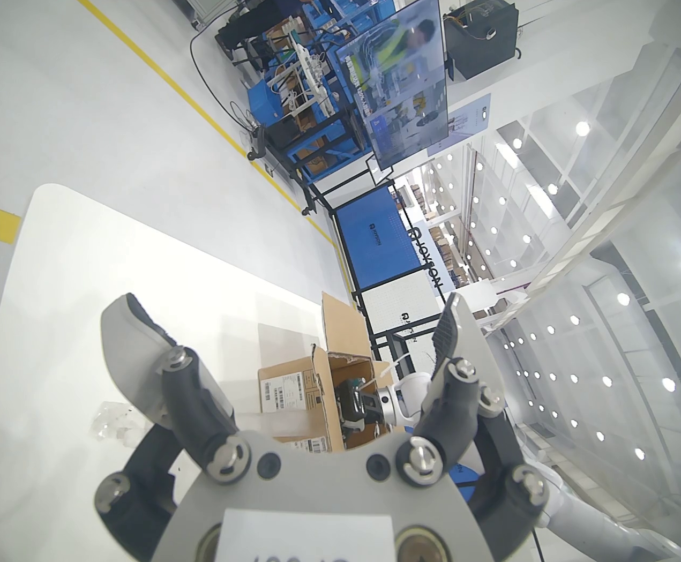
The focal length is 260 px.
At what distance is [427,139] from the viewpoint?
2921 mm

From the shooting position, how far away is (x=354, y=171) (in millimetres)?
3688

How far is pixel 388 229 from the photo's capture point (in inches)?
153.10

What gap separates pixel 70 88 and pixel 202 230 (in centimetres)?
85.0

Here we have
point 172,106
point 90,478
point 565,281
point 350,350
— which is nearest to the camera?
point 90,478

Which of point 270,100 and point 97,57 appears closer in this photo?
point 97,57

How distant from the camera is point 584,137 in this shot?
362.3cm

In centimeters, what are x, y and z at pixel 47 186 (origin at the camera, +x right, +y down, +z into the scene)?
(-38.5, -12.6, 28.9)

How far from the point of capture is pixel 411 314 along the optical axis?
3.422 m

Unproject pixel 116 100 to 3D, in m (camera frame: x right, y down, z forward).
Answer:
(-1.157, -0.938, 1.186)

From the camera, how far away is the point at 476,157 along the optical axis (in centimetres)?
519.6

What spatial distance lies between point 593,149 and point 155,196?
531.1 centimetres

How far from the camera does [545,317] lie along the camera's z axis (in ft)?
19.138

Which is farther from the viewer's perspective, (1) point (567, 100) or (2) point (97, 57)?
(1) point (567, 100)

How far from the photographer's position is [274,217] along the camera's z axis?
238.0cm

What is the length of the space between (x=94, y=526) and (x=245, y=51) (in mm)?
4475

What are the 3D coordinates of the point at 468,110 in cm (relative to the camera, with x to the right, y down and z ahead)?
(166.6, -222.0, 334.6)

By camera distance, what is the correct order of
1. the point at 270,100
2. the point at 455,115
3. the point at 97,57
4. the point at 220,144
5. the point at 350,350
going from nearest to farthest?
the point at 350,350
the point at 97,57
the point at 220,144
the point at 270,100
the point at 455,115

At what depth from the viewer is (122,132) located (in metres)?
1.162

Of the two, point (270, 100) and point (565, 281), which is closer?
point (270, 100)

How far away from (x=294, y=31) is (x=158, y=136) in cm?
254.4

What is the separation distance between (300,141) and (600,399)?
7.129 m

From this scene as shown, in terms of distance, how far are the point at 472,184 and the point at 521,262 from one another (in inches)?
77.80
